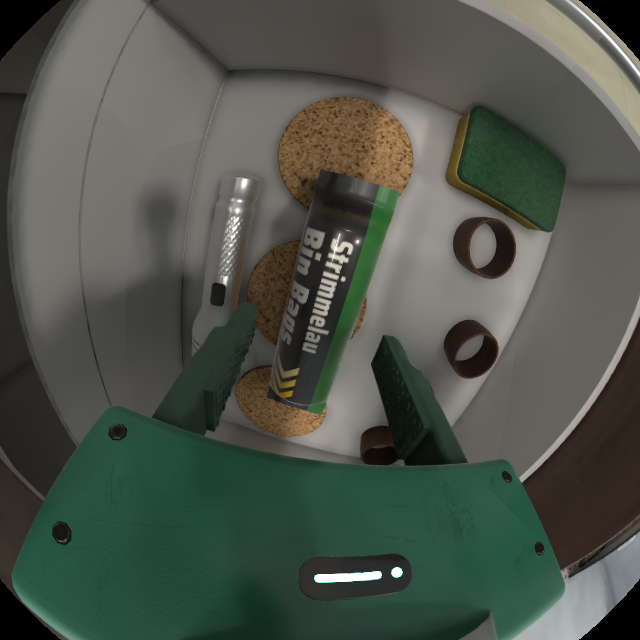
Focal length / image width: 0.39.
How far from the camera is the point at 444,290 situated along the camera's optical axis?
185 millimetres

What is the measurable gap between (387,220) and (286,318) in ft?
0.292

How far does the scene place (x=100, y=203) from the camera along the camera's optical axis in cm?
9.0

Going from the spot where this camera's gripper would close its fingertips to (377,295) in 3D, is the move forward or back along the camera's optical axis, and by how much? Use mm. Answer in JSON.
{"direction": "forward", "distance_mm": 49}

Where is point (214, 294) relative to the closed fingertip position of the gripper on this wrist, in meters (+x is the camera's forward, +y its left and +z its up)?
(0.025, 0.077, 0.026)

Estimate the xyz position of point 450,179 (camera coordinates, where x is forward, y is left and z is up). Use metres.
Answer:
(0.141, -0.094, 0.101)

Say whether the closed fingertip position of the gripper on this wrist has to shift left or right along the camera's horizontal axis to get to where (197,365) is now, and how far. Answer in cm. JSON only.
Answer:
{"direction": "left", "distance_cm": 4.0}

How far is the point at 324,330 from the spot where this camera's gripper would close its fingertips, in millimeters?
4

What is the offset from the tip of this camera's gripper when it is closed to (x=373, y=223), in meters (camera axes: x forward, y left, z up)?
(-0.014, -0.032, 0.062)

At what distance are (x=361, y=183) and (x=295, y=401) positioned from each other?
0.508ft

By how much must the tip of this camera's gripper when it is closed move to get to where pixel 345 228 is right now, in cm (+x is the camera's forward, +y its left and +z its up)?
(-2.2, -1.5, 5.5)

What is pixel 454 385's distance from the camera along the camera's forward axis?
220mm

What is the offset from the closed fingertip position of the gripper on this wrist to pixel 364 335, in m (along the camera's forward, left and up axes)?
(0.064, -0.039, -0.006)

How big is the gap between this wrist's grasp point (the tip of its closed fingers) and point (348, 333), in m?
0.023

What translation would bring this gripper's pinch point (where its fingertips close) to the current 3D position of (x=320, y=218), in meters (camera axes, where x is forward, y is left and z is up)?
(-0.018, -0.001, 0.063)

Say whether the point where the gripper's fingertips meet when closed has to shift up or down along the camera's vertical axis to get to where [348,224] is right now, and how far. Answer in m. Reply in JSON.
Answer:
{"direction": "up", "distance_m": 0.058}

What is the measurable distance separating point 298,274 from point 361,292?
0.128ft

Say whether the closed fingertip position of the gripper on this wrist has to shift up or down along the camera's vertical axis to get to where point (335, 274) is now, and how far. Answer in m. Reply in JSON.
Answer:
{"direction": "up", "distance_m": 0.032}

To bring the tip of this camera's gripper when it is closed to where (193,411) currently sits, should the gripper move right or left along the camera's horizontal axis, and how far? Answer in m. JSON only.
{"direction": "left", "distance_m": 0.035}

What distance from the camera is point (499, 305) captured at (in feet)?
0.599
